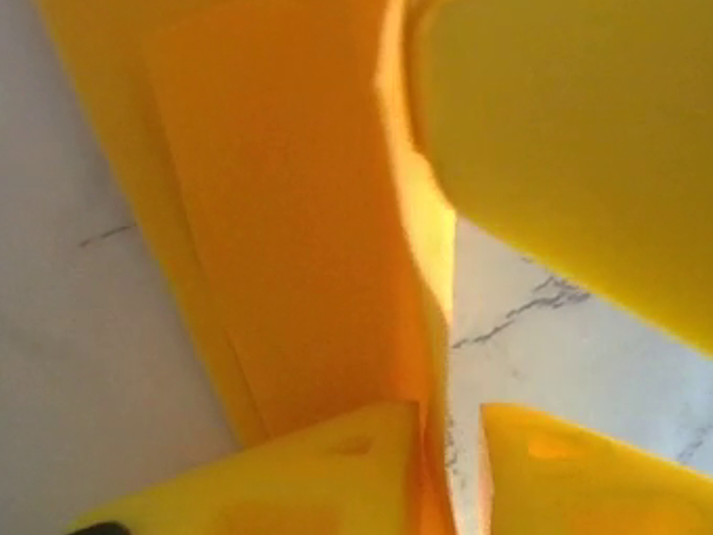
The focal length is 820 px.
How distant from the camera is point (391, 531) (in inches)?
2.65

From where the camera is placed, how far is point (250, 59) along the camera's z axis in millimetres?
83

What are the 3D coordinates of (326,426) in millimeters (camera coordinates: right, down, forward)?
(-3, 16, 85)

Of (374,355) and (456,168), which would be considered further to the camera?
(374,355)

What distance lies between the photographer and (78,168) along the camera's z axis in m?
0.08

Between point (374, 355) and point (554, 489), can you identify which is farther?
point (374, 355)

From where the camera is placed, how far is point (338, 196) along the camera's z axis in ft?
0.29

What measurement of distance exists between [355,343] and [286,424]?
11 mm

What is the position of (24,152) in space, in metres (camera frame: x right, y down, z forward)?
(-0.029, -0.010, 0.073)

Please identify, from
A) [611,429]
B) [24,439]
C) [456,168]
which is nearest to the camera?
[456,168]

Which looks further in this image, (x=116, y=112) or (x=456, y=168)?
(x=116, y=112)

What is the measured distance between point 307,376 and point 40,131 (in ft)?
0.12

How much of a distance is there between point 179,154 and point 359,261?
0.076 feet

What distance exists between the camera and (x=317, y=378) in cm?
9.0

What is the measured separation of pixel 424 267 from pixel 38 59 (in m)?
0.05

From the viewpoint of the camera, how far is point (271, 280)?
8.7 centimetres

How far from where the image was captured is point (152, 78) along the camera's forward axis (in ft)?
0.26

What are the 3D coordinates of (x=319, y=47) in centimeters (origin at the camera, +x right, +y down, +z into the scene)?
(-0.4, -2.3, 8.6)

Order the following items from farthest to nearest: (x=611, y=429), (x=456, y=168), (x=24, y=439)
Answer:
(x=611, y=429) → (x=24, y=439) → (x=456, y=168)

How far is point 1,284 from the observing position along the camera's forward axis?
74 millimetres

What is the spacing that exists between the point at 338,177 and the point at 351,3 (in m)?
0.02

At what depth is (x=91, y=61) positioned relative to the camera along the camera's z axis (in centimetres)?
7.5

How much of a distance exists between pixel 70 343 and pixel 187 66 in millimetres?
28
